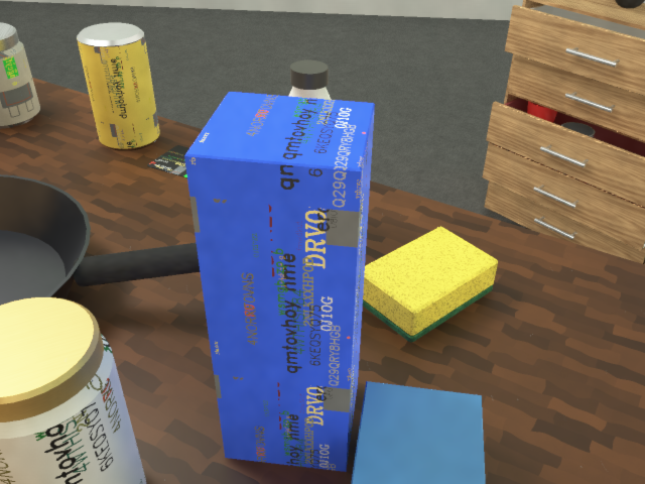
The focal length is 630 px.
Input: Please compare the box at 283,270 and point 463,290 and say which is nearer to the camera. Tell me briefly.
Output: The box at 283,270, it seems.
Input: Tell me if the sponge at 426,282 is farther away than point 297,448.
Output: yes
Input: Compare point 17,479 with point 472,162: which one is closer to the camera? Tell me briefly.
Output: Point 17,479 is closest.
Input: From this vantage point, how far off is point 56,310? Tell me briefly.
Output: The camera is 12.0 inches from point 56,310.
Input: distance camera point 173,83
Tell me briefly.
Output: Somewhere near 109.6 inches.
Input: 30 inches: is point 21,289 farther than that from the camera?
Output: no
Input: What's the spatial distance between point 173,83 and the box at 283,270? Tell me briefly.
Output: Roughly 104.7 inches.
